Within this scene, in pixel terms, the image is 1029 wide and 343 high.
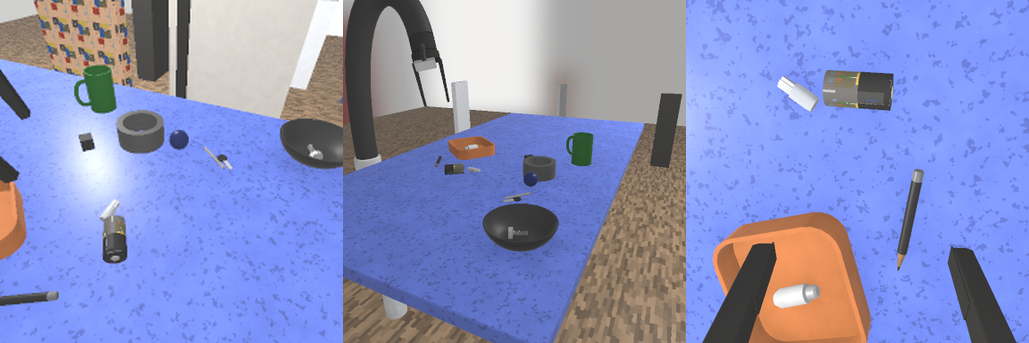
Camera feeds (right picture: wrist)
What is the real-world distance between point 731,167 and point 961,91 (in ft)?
0.840

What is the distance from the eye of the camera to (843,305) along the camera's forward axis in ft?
1.287

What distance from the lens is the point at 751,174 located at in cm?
36.5

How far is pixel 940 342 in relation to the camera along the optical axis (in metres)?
0.387

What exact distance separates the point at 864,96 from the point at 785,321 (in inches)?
11.89

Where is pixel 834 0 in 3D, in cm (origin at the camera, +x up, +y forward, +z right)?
(15.7, 29.9, -2.1)

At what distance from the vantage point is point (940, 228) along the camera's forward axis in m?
0.346

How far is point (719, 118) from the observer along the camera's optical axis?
35.2 cm

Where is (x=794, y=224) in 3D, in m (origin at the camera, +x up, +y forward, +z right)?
(-0.056, 0.343, -0.066)

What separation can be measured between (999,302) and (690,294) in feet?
1.264

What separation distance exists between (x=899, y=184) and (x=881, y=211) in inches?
1.45

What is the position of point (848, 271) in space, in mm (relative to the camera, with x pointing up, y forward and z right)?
(-106, 344, -9)

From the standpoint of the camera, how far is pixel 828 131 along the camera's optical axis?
0.336 meters

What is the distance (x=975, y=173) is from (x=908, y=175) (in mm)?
65

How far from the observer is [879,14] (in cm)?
29.6

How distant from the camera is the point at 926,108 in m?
0.313

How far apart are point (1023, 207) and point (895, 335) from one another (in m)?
0.214

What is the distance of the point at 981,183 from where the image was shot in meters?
0.324
